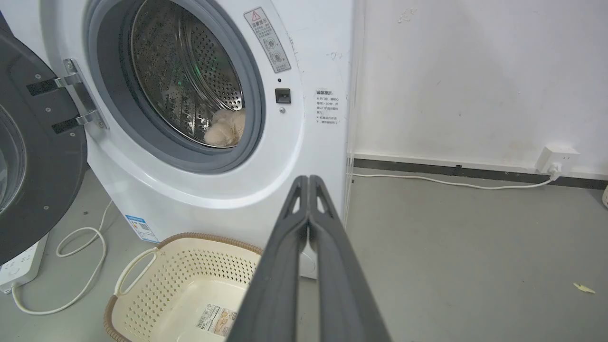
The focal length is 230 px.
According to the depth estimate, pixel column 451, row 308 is 20.8 inches from the camera.
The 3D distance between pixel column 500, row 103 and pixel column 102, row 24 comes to 40.2 inches.
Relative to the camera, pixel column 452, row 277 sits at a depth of 23.1 inches.
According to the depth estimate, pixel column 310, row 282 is 23.3 inches from the camera.
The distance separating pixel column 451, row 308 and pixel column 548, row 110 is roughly 27.0 inches.
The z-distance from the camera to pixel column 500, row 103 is 28.4 inches.
